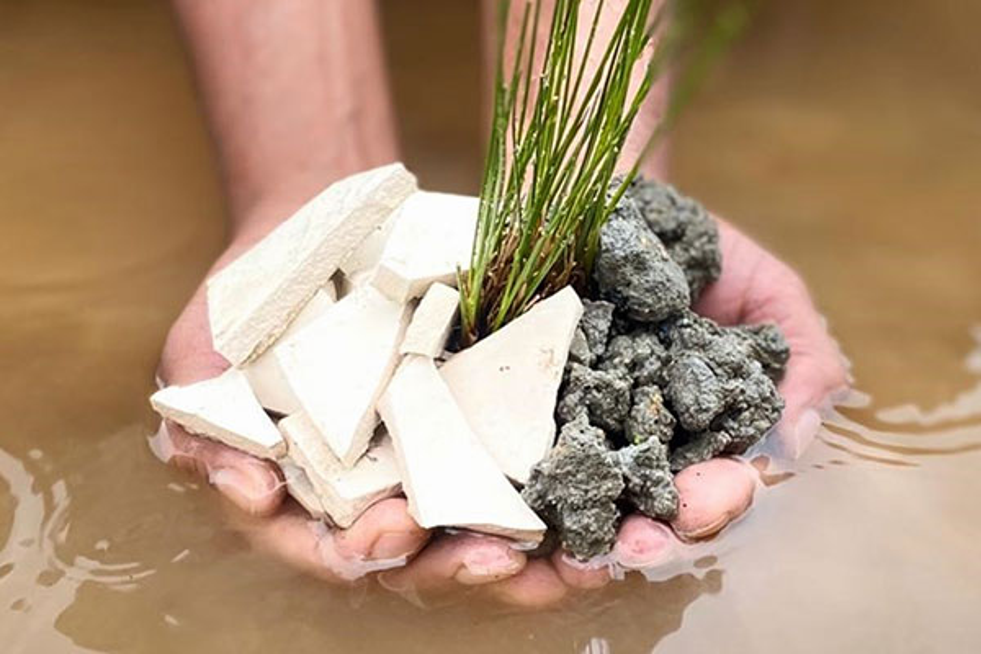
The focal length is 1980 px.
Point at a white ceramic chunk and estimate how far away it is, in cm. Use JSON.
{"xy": [298, 260], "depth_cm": 53.6}
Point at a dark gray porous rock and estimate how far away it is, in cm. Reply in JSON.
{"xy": [716, 388], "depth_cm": 52.3}
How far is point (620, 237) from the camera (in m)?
0.532
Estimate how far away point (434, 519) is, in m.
0.504
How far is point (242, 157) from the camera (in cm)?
64.6
